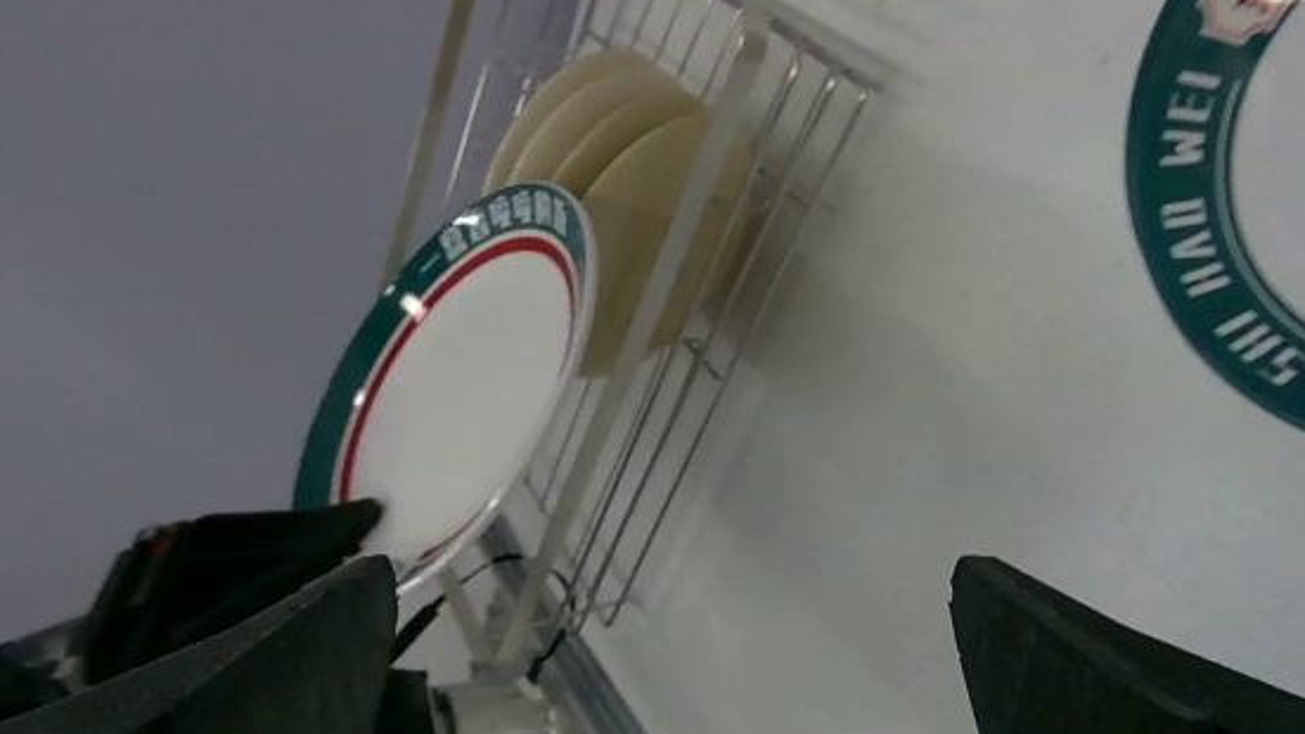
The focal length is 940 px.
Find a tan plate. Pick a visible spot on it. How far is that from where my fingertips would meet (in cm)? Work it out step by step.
Where the fingertips would meet: at (669, 577), depth ≈ 14.9 cm
Tan plate: at (583, 69), depth ≈ 45.6 cm
Forward = object depth − fingertip depth = 45.6 − 14.9 = 30.7 cm
Right of the fingertips ≈ -4.6 cm
Down from the fingertips ≈ -20.0 cm
Straight-line distance = √(forward² + right² + down²) = √(30.7² + (-4.6)² + (-20.0)²) = 36.9 cm
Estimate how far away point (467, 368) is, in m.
0.396
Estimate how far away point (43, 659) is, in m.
0.362
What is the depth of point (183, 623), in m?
0.357
